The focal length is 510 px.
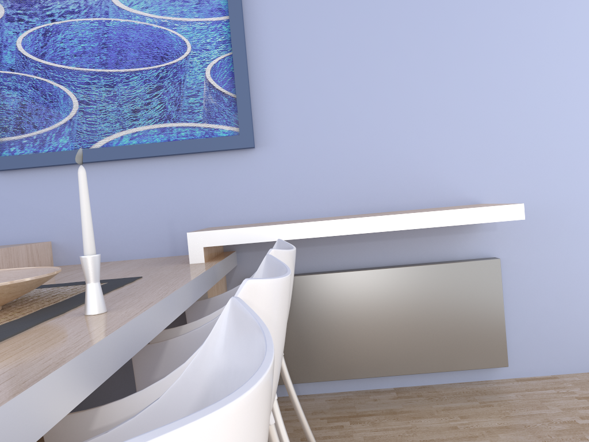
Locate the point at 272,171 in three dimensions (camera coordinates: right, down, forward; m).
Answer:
(-0.10, -0.23, 2.42)

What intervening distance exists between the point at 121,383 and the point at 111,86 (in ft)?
4.63

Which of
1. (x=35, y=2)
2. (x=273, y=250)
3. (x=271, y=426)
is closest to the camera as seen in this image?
(x=271, y=426)

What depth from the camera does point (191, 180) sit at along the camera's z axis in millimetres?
2429

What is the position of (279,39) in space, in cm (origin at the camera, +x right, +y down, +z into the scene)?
(-7, -85, 240)

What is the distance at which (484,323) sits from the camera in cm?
234

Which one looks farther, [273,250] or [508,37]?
[508,37]

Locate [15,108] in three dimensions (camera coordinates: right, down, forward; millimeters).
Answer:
(-1293, -522, 2366)

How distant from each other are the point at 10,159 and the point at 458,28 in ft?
7.12

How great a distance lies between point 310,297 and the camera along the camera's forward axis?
2.35m

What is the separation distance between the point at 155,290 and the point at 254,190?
3.81ft

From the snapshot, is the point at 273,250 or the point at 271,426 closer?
the point at 271,426

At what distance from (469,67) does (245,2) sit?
3.58 feet

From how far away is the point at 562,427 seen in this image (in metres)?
1.89

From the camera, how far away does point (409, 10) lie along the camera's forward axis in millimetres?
2383

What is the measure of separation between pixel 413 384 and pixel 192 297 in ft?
4.64

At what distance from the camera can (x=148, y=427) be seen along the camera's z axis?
694mm

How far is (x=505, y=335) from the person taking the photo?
2341 millimetres

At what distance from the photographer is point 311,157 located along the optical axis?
7.92ft

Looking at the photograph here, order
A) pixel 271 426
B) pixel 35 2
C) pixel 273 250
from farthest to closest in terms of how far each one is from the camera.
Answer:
pixel 35 2
pixel 273 250
pixel 271 426

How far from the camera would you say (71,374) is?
71 cm

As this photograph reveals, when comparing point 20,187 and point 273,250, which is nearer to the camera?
point 273,250

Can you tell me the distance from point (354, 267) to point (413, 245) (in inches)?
11.8
